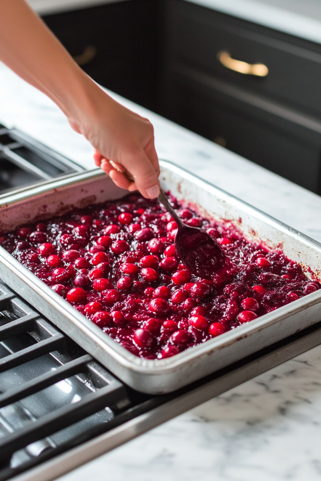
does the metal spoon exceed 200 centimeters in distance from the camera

No

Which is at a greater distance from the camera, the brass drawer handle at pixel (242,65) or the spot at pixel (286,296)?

The brass drawer handle at pixel (242,65)

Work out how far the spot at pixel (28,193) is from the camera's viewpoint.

117.8 centimeters

